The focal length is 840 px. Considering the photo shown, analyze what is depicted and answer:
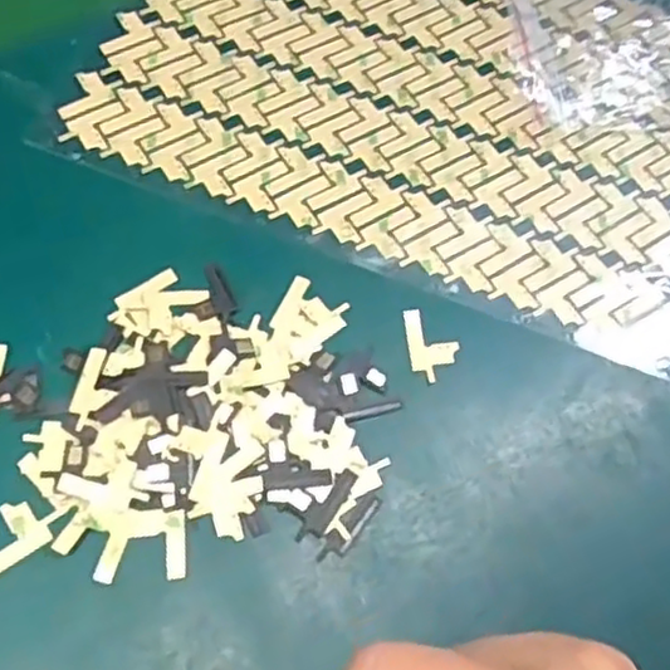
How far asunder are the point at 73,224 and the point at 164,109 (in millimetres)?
58

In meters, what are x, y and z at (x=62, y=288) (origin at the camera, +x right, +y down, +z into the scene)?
(-0.093, -0.016, 0.284)

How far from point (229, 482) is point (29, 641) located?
2.76 inches

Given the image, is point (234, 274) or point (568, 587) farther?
point (234, 274)

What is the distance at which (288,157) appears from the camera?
0.314 m

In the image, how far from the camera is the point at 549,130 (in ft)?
1.069

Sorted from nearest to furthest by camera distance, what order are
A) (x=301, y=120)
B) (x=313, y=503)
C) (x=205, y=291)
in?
(x=313, y=503) < (x=205, y=291) < (x=301, y=120)

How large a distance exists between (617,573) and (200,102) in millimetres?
221

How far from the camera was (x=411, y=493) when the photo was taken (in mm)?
268

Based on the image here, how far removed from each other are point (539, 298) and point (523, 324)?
1.3 cm

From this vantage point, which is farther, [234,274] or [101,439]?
[234,274]

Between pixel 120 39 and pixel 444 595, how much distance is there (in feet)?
0.779

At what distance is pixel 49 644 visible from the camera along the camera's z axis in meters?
0.242

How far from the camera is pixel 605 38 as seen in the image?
349mm

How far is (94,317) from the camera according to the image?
0.279 m

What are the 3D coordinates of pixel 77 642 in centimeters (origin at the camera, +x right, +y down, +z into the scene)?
(-7.3, 8.7, 24.3)

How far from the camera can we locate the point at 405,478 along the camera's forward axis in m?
0.270

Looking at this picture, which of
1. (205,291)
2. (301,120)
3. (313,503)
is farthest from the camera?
(301,120)

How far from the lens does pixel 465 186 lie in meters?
0.317

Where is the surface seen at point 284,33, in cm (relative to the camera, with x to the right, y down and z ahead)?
(-2.1, -12.4, 33.8)

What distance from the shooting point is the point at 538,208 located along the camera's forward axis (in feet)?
1.038

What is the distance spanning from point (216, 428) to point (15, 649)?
82mm
